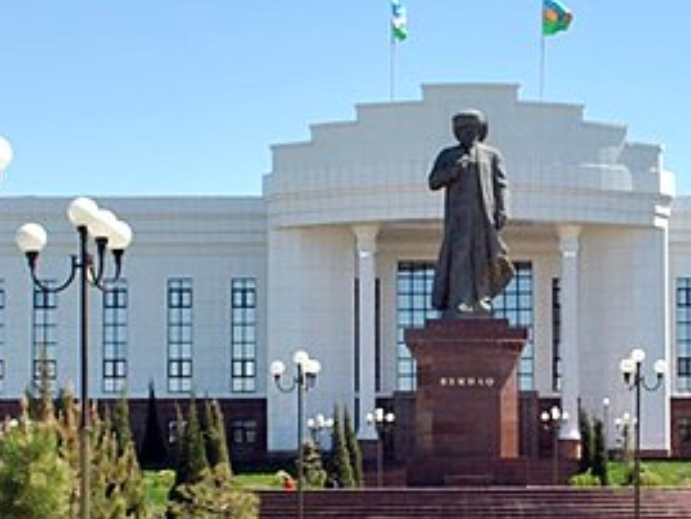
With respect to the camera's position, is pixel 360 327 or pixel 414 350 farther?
pixel 360 327

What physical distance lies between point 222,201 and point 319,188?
4.97 metres

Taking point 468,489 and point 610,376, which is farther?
point 610,376

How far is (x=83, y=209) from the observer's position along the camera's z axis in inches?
818

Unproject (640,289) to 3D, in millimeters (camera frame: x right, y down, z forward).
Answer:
(7429, 743, 58415)

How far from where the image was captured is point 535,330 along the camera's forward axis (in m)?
60.5

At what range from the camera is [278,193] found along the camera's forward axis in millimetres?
58068

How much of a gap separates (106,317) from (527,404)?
46.6 feet

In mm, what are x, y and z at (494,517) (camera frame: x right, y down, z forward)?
(2452, 4250, 38329)

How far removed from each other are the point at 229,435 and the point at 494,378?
71.7ft

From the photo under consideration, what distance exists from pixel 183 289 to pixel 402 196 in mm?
8072

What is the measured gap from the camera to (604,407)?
58335 mm

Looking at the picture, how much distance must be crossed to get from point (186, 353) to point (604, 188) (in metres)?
12.1

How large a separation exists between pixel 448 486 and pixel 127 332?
74.9 feet

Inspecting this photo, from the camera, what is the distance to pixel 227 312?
61.4 metres

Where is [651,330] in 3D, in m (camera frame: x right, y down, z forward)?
(7.69, 1.78, 58.40)

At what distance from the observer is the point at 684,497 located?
4019 centimetres

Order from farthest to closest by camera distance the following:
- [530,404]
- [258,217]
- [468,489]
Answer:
[258,217], [530,404], [468,489]

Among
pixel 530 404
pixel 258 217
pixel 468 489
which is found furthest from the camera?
pixel 258 217

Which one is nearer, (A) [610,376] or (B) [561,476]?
(B) [561,476]

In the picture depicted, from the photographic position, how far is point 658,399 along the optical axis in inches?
2320

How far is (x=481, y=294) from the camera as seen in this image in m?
40.4

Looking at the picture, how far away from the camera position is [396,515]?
38661 millimetres
